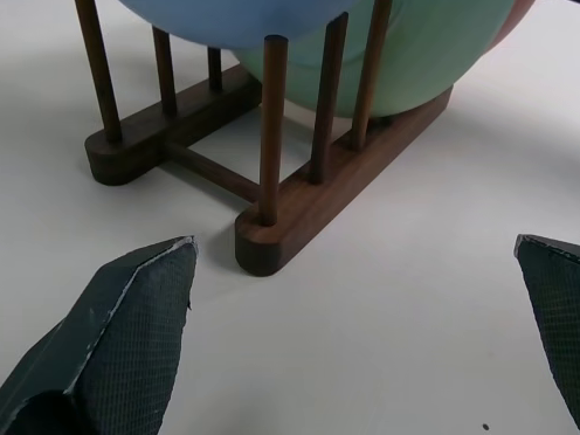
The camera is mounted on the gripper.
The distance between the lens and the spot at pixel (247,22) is 15.6 centimeters.
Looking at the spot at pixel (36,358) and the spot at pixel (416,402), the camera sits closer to the spot at pixel (36,358).
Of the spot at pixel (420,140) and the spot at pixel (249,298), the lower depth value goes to the spot at pixel (249,298).
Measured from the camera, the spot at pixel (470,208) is 24.3 centimeters away.
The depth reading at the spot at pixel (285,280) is 19.7 centimeters.
